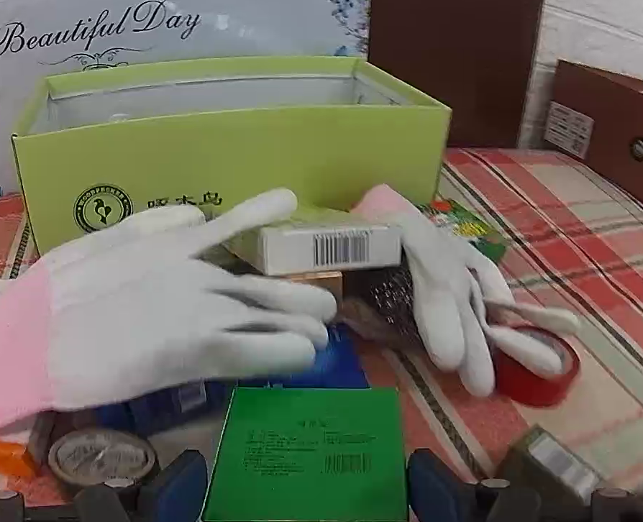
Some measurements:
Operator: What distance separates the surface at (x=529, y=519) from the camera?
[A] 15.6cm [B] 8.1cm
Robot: [B] 8.1cm
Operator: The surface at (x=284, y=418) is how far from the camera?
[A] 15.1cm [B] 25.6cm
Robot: [A] 15.1cm
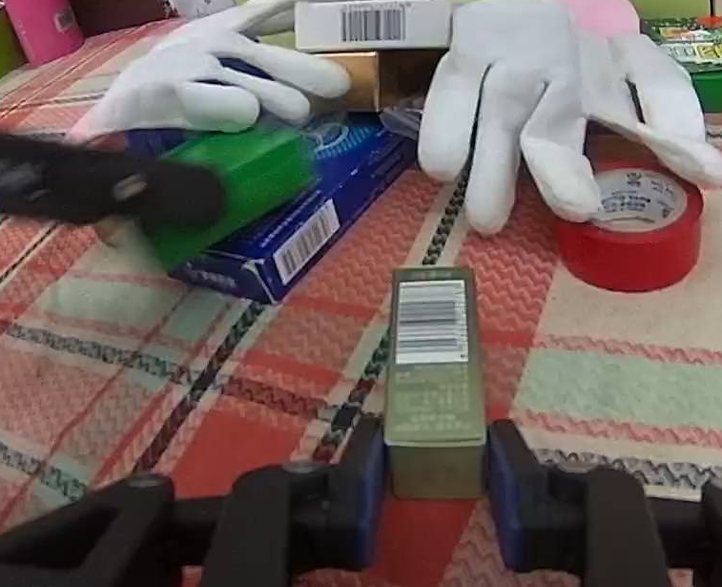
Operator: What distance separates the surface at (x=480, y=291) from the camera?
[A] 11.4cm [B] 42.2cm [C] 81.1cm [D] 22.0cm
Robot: [D] 22.0cm
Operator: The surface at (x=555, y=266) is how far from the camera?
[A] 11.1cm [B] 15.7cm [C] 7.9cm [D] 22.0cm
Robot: [D] 22.0cm
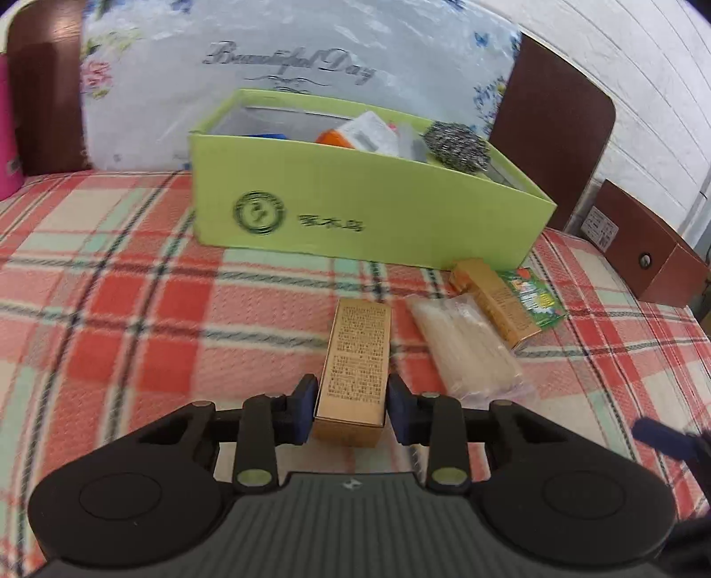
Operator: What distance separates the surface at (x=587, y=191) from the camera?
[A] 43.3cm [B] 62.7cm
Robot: [A] 43.3cm
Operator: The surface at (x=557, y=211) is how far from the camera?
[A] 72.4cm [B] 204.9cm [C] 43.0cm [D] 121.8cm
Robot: [C] 43.0cm
